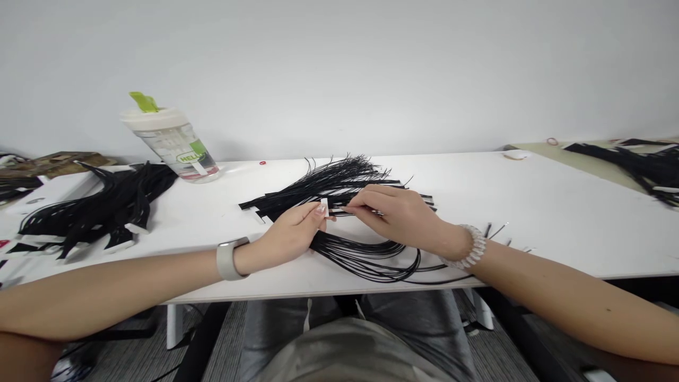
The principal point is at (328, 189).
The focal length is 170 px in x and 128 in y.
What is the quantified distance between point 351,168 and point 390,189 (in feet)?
0.779

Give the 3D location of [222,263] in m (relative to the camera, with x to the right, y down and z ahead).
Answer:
(-0.107, 0.100, 0.176)

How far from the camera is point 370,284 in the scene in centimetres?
19.8

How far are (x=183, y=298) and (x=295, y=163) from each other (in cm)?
37.9

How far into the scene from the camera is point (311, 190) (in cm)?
34.2

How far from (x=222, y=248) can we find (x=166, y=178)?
355mm

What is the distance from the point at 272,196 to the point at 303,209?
0.432ft

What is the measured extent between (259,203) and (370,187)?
20.6 cm

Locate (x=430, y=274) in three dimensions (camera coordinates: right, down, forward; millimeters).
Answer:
(121, 134, 204)

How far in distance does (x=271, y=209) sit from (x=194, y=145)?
0.242 metres

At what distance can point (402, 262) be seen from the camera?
22.1 cm

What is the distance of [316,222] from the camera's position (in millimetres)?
206

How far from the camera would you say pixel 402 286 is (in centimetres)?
19.4

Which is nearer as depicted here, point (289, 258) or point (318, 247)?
point (289, 258)

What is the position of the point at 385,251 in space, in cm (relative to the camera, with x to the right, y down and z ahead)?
(7.4, 10.7, 22.3)

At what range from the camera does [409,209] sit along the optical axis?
165 mm

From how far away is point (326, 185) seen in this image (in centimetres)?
35.5

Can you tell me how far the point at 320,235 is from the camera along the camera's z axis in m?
0.216

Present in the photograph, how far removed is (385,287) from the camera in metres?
0.196
